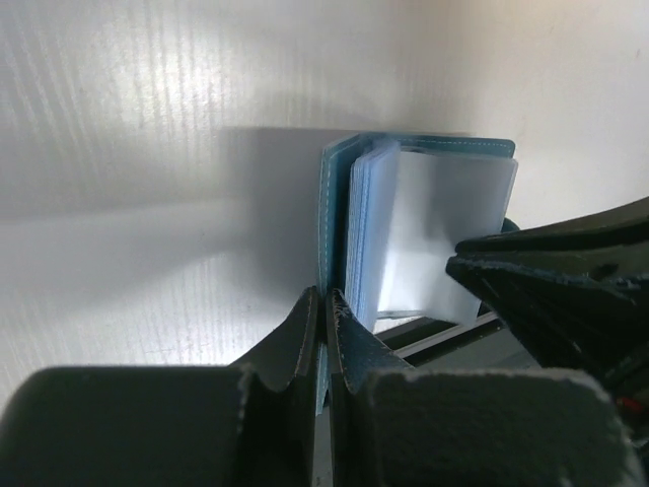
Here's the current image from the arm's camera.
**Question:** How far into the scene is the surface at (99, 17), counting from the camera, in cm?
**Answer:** 11.7

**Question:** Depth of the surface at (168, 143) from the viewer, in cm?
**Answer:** 13.9

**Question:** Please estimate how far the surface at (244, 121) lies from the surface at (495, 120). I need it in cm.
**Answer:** 15.2

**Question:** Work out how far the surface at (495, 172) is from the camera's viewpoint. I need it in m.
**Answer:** 0.191

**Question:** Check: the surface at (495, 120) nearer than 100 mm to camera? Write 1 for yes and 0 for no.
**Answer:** 0

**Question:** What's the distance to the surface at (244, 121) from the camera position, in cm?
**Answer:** 15.1

